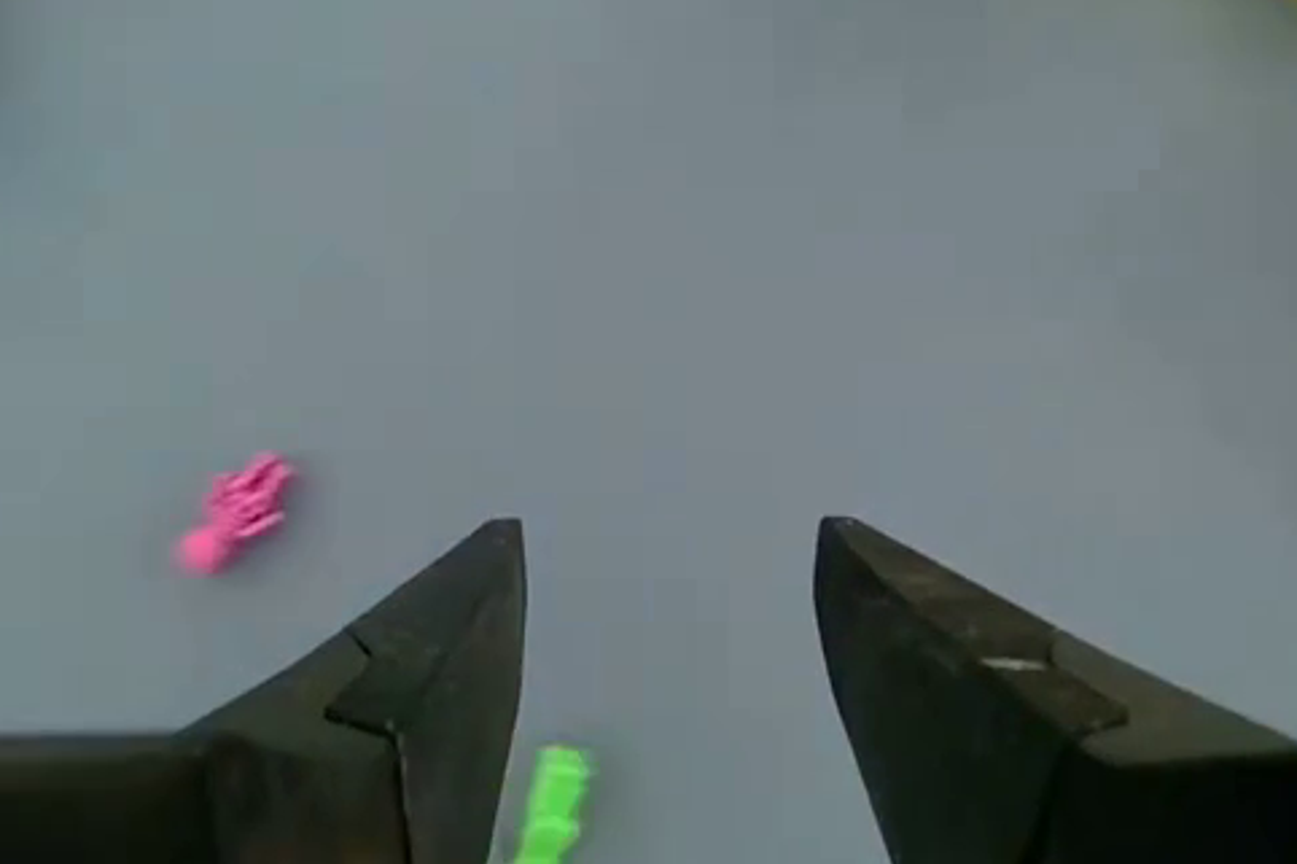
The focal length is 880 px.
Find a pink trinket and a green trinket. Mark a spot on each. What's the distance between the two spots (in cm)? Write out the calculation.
Pink trinket: pixel (238, 515), depth: about 22.3 cm
Green trinket: pixel (544, 816), depth: about 21.2 cm
Difference in the image plane: about 10.6 cm
Depth difference = 22.3 - 21.2 = 1.1 cm
Total distance = sqrt(difference in the image plane^2 + depth difference^2) = sqrt(10.6^2 + 1.1^2) = 10.7 cm
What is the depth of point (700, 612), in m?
0.235
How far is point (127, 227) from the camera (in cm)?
24.7
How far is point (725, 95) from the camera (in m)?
0.259
